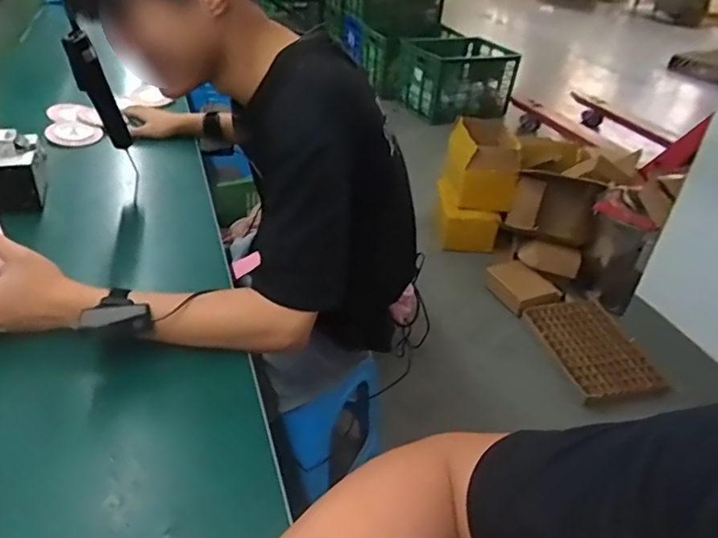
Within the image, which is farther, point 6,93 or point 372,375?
point 6,93

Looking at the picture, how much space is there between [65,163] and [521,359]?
1322 millimetres

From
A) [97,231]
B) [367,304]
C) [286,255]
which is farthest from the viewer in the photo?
[97,231]

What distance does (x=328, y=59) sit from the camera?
68.5cm

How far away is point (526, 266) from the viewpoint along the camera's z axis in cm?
203.6

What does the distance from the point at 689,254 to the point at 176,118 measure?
1.290 metres

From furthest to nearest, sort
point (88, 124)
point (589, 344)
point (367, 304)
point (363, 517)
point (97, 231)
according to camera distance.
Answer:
point (589, 344) > point (97, 231) > point (88, 124) > point (367, 304) > point (363, 517)

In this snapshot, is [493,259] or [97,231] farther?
[493,259]

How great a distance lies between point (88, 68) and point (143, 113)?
33.0 centimetres

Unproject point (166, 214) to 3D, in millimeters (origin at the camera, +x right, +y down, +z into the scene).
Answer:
(-425, -120, 1214)

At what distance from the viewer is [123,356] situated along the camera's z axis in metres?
0.632

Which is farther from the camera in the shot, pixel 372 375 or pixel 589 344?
pixel 589 344

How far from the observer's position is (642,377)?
1.639 meters

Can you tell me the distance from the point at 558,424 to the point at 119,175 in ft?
4.384

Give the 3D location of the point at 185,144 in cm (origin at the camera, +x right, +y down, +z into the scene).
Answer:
(-36.8, -26.5, 117.0)

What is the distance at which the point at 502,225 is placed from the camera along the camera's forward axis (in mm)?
2150

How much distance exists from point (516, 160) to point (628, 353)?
0.835 m

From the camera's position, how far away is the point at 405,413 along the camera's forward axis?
1475 millimetres

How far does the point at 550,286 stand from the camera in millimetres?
2005

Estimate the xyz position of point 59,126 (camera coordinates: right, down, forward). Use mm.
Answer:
(-591, -281, 1085)

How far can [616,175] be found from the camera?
2011 mm

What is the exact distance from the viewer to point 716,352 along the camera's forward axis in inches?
62.97

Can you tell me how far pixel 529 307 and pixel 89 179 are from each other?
4.645ft
